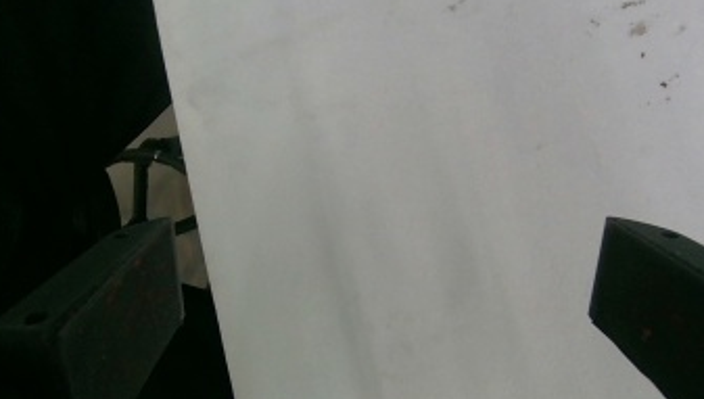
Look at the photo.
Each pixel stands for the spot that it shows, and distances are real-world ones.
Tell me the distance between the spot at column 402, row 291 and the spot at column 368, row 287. Approximately 13 mm.
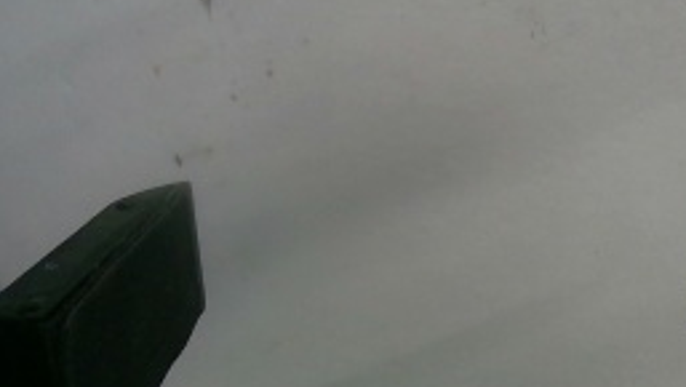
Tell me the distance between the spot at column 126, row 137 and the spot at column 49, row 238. Approximately 34 mm.
